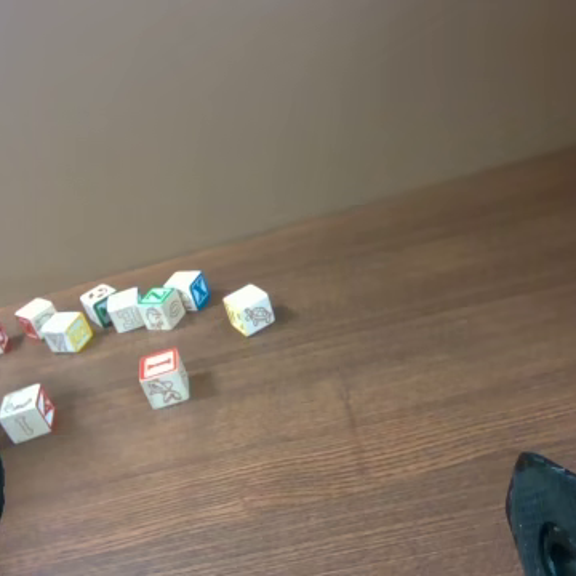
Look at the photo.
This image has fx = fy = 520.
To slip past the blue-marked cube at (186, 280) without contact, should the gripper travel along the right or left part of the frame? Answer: right
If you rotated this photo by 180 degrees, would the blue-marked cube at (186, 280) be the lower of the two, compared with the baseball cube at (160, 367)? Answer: yes
